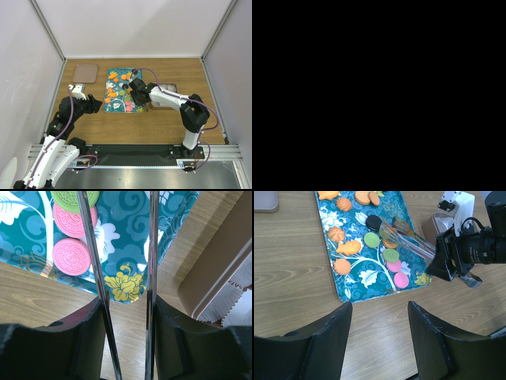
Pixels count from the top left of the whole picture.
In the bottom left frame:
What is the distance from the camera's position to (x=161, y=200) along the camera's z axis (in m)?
0.156

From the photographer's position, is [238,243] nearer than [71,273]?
Yes

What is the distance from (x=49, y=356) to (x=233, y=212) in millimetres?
202

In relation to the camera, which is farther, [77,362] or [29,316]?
[29,316]

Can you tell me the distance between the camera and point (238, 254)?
0.438ft

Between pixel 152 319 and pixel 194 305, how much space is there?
7.6 cm

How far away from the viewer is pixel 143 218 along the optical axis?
0.164 meters

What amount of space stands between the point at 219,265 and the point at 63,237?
0.552ft

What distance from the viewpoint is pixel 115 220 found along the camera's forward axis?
0.164 metres

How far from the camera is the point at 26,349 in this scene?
0.037 metres

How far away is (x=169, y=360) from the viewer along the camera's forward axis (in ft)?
0.248

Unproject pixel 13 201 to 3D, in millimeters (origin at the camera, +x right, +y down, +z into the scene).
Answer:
(-117, -86, 156)

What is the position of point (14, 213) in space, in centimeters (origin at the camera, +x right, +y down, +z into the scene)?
(-11.9, -7.7, 16.1)

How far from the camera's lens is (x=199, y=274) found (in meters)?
0.175

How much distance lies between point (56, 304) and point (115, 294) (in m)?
0.092

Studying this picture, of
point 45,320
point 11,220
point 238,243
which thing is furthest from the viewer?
point 45,320

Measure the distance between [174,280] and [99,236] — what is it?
0.111 meters

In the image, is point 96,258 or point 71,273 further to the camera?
point 71,273

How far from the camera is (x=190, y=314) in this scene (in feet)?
0.551

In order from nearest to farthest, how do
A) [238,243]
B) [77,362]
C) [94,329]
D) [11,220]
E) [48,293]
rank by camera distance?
[77,362], [94,329], [238,243], [11,220], [48,293]

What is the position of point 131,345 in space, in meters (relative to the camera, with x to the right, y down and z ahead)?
(0.005, 0.102, 0.264)

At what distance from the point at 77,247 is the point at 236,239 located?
0.161 meters

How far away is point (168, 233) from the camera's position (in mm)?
167
